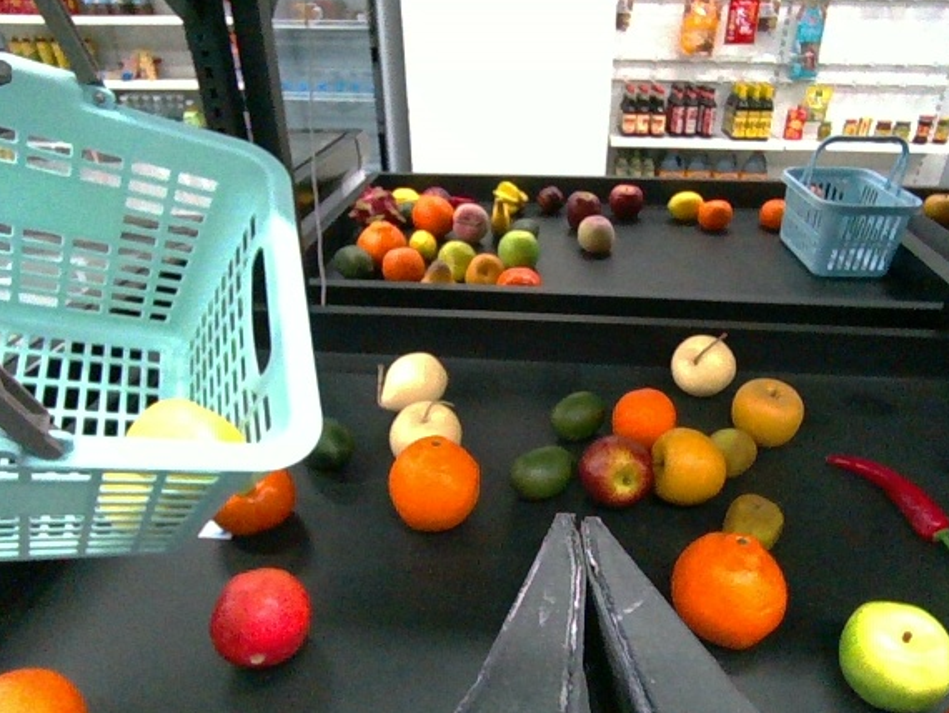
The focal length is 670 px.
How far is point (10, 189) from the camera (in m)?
0.469
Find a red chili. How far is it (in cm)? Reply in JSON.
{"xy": [893, 492], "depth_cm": 76.5}
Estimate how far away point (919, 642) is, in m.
0.526
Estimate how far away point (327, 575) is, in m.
0.672
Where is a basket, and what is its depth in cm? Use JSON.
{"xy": [154, 235], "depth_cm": 52.2}
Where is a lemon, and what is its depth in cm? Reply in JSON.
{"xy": [182, 425], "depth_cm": 42.8}
